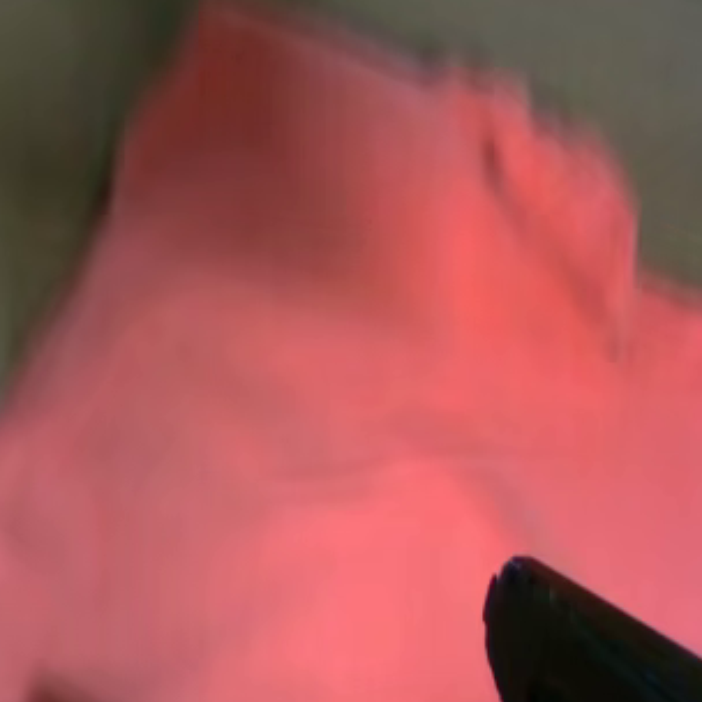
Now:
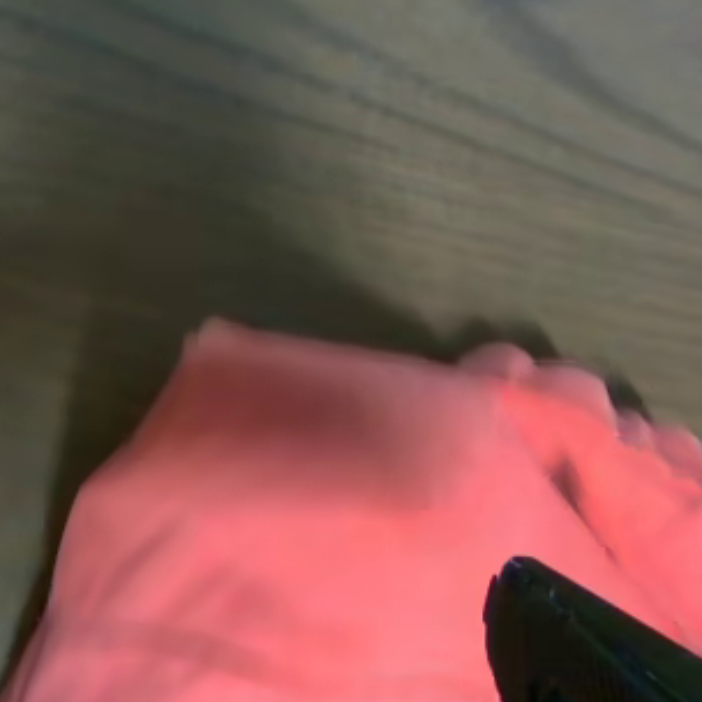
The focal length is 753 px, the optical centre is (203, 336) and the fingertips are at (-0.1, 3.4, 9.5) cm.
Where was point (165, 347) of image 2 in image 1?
[179, 4]
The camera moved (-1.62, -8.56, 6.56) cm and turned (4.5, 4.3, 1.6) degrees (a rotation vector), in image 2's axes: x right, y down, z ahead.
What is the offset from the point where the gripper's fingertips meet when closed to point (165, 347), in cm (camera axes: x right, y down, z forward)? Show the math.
Match in image 1: (179, 4)
Lens distortion: small
With the camera's turn undone = (179, 4) rotated by (-4.5, -4.3, -1.6) degrees = (116, 72)
Shift in y = 72 - 347 = -275 px
Pixels from centre = 72 - 336 = -264 px
Depth = (focal length · move down - pixels from centre · move ahead) / shift = (753 · (-8.56) - (-264) · 6.56) / (-275) = (-6445.68 - (-1731.84)) / (-275) = -4713.84 / (-275) = 17.1 cm
Right of the camera = (x - centre x) · depth / focal length = (165 - 203) · 17.1 / 753 = -0.9 cm
Down from the camera = (y - centre y) · depth / focal length = (347 - 336) · 17.1 / 753 = 0.2 cm
Offset = (right, down, depth) - fingertips = (-0.9, 0.2, 17.1) - (-0.1, 3.4, 9.5) = (-0.8, -3.2, 7.6) cm
Between the fingers? no
